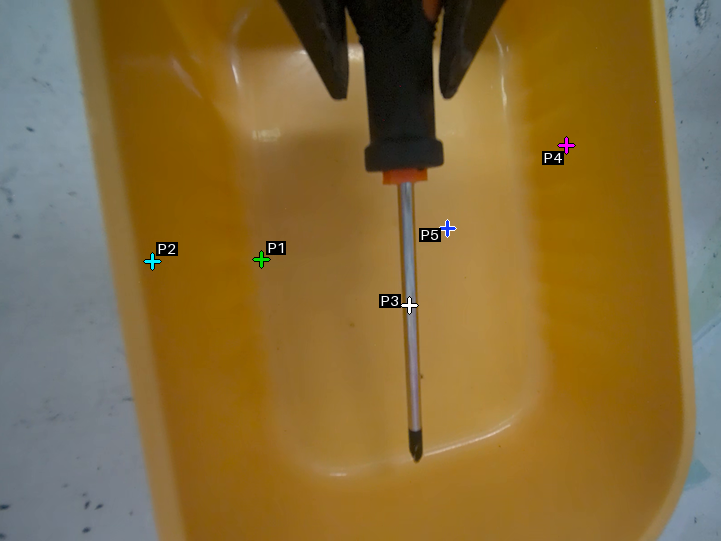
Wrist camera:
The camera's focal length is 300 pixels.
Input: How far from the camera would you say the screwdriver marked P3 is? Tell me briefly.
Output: About 0.099 m.
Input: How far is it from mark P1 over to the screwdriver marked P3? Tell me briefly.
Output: Looks like 0.075 m.
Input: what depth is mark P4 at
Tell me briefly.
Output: Close to 0.126 m.
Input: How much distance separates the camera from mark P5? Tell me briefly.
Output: Looks like 0.147 m.
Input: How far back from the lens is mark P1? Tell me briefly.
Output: Its depth is about 0.141 m.
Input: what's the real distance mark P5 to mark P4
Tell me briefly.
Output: It comes to 0.063 m.
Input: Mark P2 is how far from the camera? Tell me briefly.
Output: Somewhere near 0.083 m.
